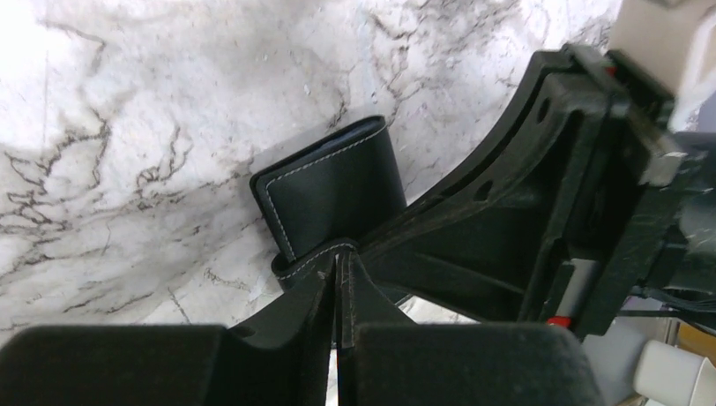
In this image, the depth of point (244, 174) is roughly 16.9 cm.
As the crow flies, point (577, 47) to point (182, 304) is 18.7 cm.
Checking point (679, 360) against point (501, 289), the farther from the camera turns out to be point (679, 360).
